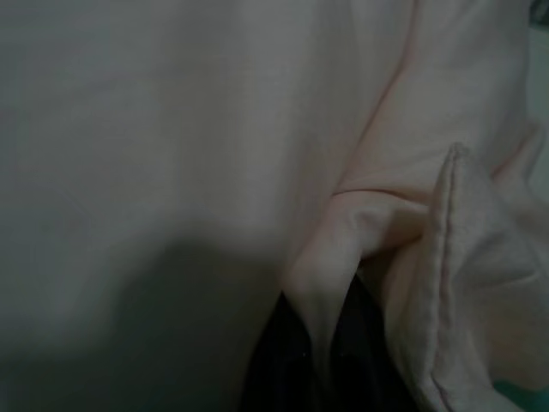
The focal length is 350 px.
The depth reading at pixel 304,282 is 72 millimetres.
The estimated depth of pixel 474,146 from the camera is 102 millimetres.
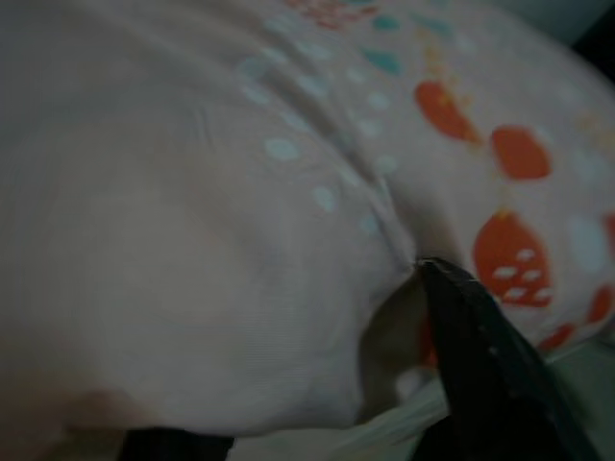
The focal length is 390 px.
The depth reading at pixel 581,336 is 130 millimetres.
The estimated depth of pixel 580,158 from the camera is 132 millimetres.
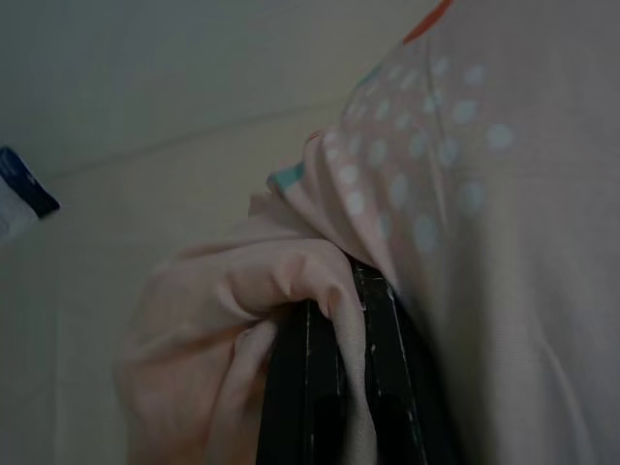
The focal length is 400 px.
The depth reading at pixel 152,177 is 809 millimetres.
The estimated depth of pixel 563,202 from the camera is 76 millimetres.
